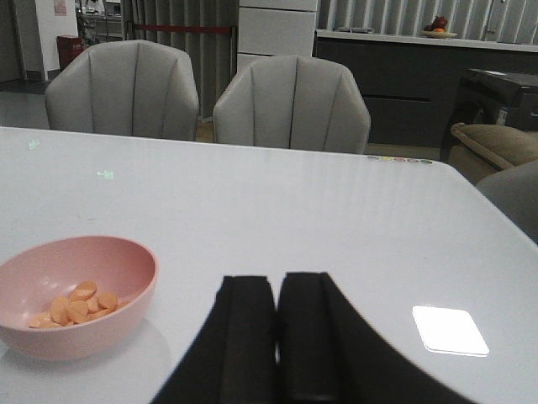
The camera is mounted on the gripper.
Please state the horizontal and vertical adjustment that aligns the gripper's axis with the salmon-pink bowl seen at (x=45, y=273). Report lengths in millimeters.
left 203 / down 128
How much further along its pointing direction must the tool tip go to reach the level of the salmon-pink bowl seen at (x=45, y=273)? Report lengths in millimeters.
226
